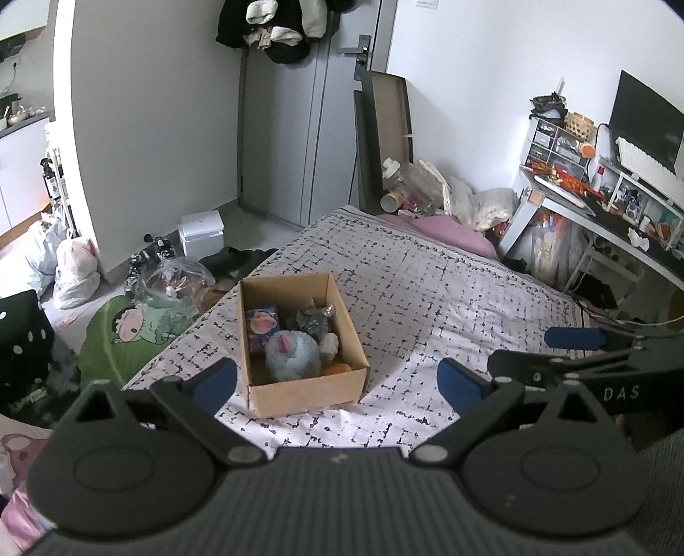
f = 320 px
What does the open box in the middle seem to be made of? Brown cardboard.
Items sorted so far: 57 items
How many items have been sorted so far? So far, 57 items have been sorted.
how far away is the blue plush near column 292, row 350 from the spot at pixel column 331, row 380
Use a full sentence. The vector from the spot at pixel column 331, row 380 to the blue plush near column 292, row 350 has a length of 0.090 m.
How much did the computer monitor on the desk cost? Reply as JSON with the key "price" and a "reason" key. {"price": null, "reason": "The photo doesn't show what the monitor cost, so I can't tell."}
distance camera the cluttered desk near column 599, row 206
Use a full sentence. The z-distance from the camera to the cluttered desk near column 599, row 206 is 0.746 m.
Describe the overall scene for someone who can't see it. This is a lived-in room with pale walls, a closed door at the back and a busy desk on the right. In the middle, an open box of assorted items sits on a white surface with a dark pattern. Bags and other belongings are scattered around the floor, and dark robot or gripper parts fill the bottom of the view.
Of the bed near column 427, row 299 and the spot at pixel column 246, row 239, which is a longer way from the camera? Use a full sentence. As for the bed near column 427, row 299 and the spot at pixel column 246, row 239, the farther away is the spot at pixel column 246, row 239.
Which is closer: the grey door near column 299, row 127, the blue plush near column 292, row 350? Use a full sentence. Between the grey door near column 299, row 127 and the blue plush near column 292, row 350, the one that comes first in depth is the blue plush.
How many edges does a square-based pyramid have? A square-based pyramid has eight edges.
